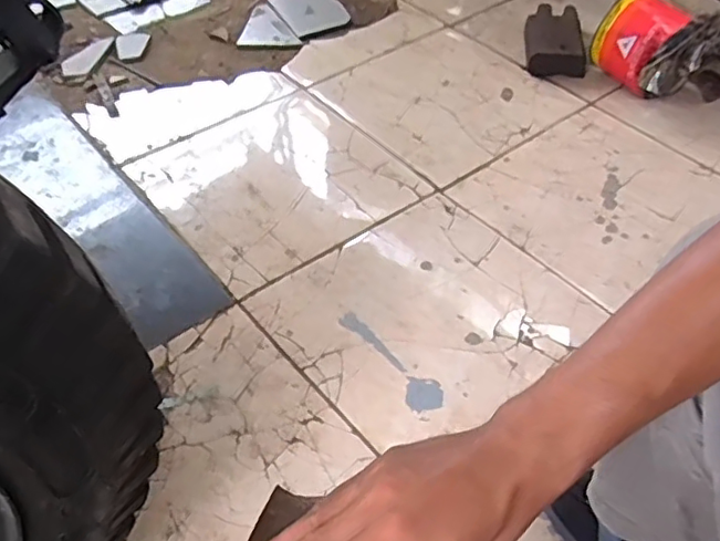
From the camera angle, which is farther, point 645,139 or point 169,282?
point 645,139

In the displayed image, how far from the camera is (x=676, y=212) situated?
42.66 inches

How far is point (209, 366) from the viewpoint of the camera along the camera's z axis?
2.936ft

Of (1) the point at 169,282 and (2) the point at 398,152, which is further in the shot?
(2) the point at 398,152

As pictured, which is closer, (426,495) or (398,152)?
(426,495)

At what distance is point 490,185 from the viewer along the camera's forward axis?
115.9 cm

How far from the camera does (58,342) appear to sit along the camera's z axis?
40.0cm

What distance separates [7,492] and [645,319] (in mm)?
425

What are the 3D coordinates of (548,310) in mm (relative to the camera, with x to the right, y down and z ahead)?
(279, 62, 947)

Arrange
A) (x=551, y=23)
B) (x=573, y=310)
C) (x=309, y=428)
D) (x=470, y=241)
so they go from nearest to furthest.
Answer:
1. (x=309, y=428)
2. (x=573, y=310)
3. (x=470, y=241)
4. (x=551, y=23)

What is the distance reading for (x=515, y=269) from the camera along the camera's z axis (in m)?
1.014

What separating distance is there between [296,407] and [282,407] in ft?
0.063

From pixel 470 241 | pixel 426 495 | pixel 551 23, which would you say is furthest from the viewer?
pixel 551 23

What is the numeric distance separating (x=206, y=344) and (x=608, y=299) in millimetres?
605

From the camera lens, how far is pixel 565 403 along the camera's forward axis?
1.052 ft

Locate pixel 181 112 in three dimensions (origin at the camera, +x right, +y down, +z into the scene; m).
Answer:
(-0.346, -0.302, 1.301)

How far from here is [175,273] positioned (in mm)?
990

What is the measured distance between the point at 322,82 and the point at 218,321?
669 mm

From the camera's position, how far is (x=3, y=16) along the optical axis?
597mm

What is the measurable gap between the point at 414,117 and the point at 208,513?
2.785ft

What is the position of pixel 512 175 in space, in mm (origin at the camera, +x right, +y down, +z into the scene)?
(274, -165, 1169)

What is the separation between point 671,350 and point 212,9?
1536mm

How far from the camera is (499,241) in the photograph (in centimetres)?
105.5
